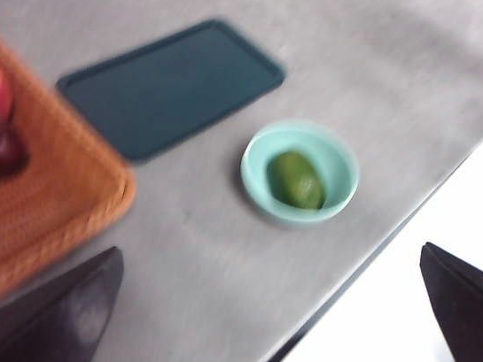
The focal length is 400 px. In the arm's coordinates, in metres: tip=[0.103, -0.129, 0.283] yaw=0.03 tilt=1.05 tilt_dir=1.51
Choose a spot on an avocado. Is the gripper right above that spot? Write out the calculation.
Avocado: pixel (298, 181)
Going straight down, the gripper lands: below the image
Error right in the image ≈ 0.060 m
Error up in the image ≈ 0.199 m
Image right, in the arm's axes = (cos(yaw), sin(yaw)) = (cos(0.03), sin(0.03)) = (1.000, 0.030)
Image up, in the arm's axes = (-sin(yaw), cos(yaw)) = (-0.030, 1.000)
Move = error right * image right + error up * image up = 0.060 * (1.000, 0.030) + 0.199 * (-0.030, 1.000) = (0.054, 0.201) m
Goal = tip + move = (0.103, -0.129) + (0.054, 0.201) = (0.157, 0.072) m
Length of the move = sqrt(0.054^2 + 0.201^2) = 0.208 m
Lined up (within 0.02 m)? 0.208 >= 0.02, so no
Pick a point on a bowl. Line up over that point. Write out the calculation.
Bowl: pixel (339, 161)
Going straight down, the gripper lands: below the image
Error right in the image ≈ 0.108 m
Error up in the image ≈ 0.228 m
Image right, in the arm's axes = (cos(yaw), sin(yaw)) = (cos(0.03), sin(0.03)) = (1.000, 0.030)
Image up, in the arm's axes = (-sin(yaw), cos(yaw)) = (-0.030, 1.000)
Move = error right * image right + error up * image up = 0.108 * (1.000, 0.030) + 0.228 * (-0.030, 1.000) = (0.101, 0.231) m
Goal = tip + move = (0.103, -0.129) + (0.101, 0.231) = (0.204, 0.102) m
Length of the move = sqrt(0.101^2 + 0.231^2) = 0.252 m
Lined up to begin with (within 0.02 m)? 0.252 >= 0.02, so no
